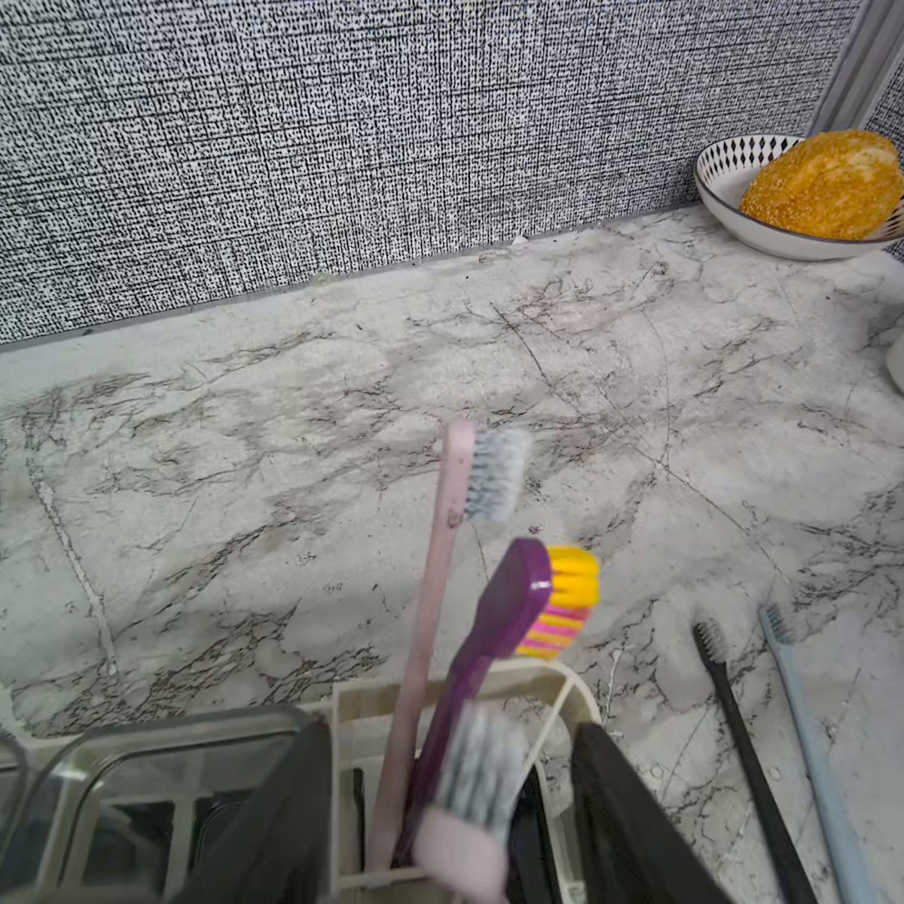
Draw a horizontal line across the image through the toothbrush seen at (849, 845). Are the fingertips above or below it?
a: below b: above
b

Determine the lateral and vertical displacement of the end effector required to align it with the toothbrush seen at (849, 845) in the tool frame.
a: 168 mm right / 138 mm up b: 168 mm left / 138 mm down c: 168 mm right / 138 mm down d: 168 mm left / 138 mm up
c

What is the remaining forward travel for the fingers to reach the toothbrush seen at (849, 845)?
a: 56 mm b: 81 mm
a

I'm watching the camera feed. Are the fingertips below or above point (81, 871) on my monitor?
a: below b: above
b

